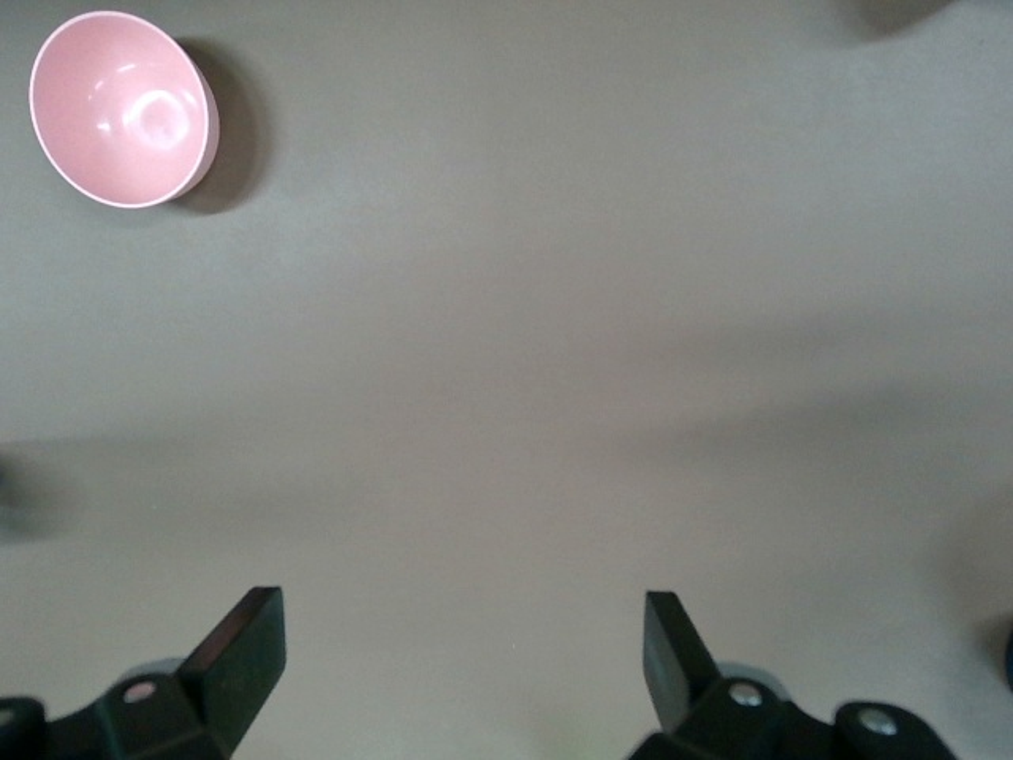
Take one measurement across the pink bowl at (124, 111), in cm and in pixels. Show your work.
Physical size ≈ 13.1 cm
Edge pixels: (50, 157), (192, 62)
Apparent size = √((192 - 50)² + (157 - 62)²) = 171 px
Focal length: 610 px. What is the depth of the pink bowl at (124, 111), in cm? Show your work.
Depth = focal length · physical size / apparent size = 610 · 13.1 / 171 = 46.7 cm
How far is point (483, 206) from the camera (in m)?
0.50
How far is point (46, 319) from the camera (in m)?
0.55
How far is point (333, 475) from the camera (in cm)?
56.7
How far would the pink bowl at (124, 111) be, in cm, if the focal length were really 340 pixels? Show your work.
Depth = focal length · physical size / apparent size = 340 · 13.1 / 171 = 26.0 cm
